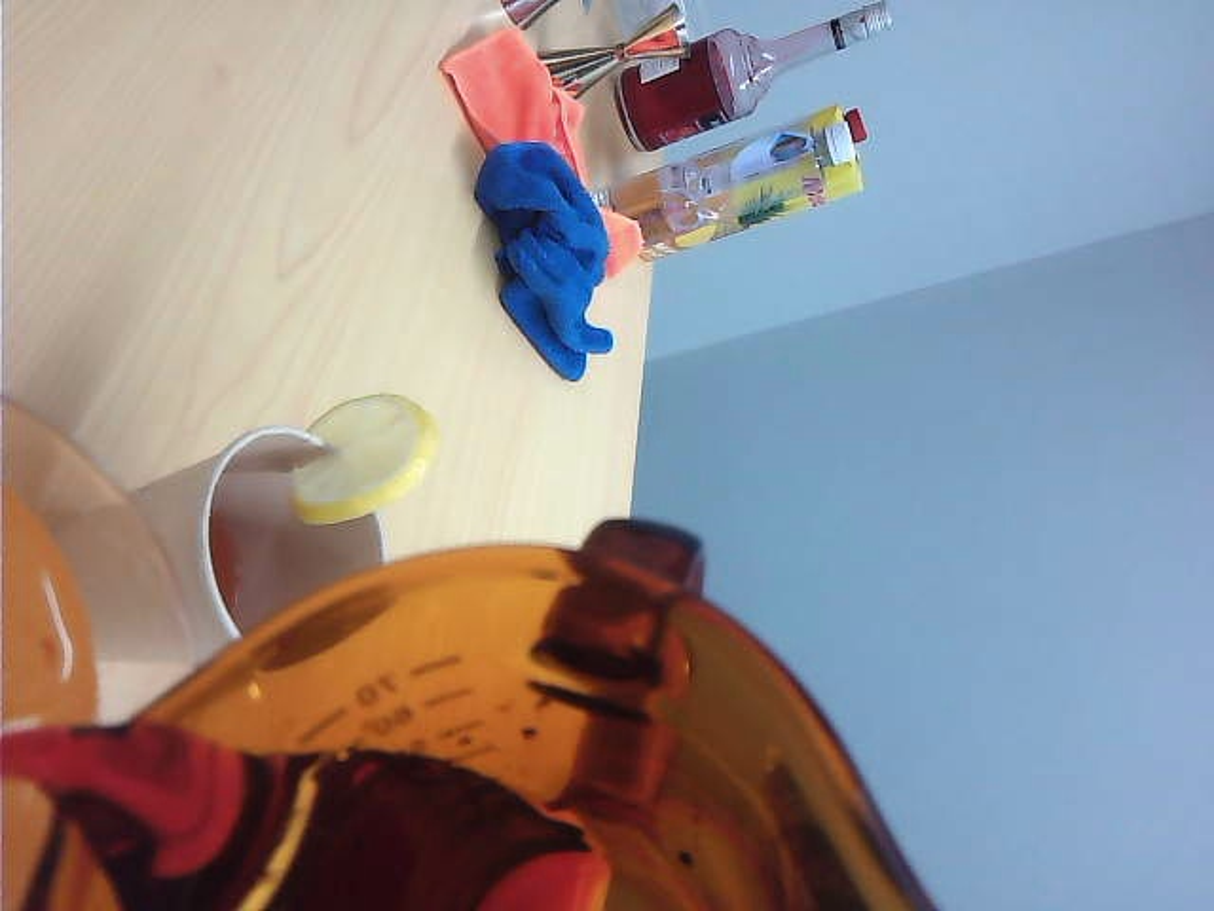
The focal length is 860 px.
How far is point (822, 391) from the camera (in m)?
2.258
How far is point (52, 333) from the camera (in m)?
0.303
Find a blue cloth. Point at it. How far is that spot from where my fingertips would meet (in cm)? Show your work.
Where the fingertips would meet: at (537, 788), depth ≈ 9.6 cm
Blue cloth: at (545, 217), depth ≈ 59.7 cm
Ahead = object depth - fingertip depth = 59.7 - 9.6 = 50.1 cm
Right of the fingertips ≈ -4.1 cm
Down from the fingertips ≈ -20.0 cm
Distance = sqrt(ahead^2 + right^2 + down^2) = sqrt(50.1^2 + (-4.1)^2 + (-20.0)^2) = 54.1 cm
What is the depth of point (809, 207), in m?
0.825
